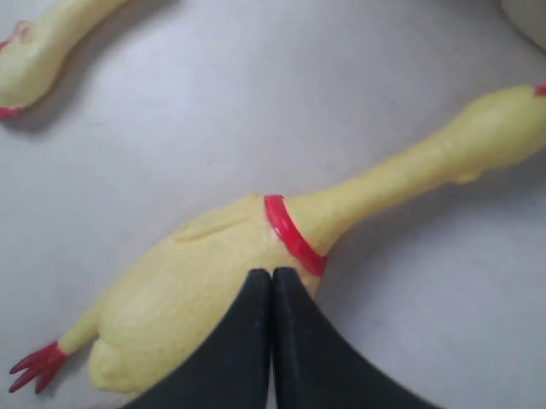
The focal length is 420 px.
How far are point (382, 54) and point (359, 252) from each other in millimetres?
124

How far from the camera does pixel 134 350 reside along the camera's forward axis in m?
0.20

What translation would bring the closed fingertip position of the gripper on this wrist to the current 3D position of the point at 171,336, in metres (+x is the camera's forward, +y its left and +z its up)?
(0.080, 0.047, -0.039)

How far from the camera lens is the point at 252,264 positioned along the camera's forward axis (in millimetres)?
207

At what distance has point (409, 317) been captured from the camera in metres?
0.25

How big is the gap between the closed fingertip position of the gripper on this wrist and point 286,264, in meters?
0.09

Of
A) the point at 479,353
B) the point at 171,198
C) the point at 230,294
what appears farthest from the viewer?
the point at 171,198

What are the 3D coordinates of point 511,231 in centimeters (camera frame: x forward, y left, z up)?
(23.9, -13.5, -2.5)

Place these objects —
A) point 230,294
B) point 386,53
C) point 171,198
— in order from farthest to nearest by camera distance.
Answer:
point 171,198, point 386,53, point 230,294

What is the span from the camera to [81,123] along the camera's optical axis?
1.011 ft

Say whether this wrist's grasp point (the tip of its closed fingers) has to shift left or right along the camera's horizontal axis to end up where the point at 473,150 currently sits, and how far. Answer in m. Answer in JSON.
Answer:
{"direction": "right", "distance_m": 0.096}

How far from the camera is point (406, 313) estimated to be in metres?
0.25

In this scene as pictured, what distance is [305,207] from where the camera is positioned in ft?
0.70

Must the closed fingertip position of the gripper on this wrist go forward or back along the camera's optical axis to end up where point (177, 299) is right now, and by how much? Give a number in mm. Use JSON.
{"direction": "forward", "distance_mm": 85}

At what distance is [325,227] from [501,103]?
0.10 metres

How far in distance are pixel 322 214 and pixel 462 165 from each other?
7.2cm

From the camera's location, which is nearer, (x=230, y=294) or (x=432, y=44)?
(x=230, y=294)

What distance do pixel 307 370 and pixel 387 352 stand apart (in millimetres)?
202

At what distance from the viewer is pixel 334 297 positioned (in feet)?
0.85

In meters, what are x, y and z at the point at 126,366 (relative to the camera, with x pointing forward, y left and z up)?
(0.200, 0.068, -0.085)

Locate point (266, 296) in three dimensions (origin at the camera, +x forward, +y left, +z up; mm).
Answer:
(97, 1, -25)

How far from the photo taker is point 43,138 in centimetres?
31.4

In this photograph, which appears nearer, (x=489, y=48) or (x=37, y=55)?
(x=489, y=48)

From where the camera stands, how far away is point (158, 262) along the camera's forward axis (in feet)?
0.72

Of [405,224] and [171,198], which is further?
[171,198]

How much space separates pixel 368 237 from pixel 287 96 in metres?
0.10

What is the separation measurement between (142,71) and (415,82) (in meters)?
0.18
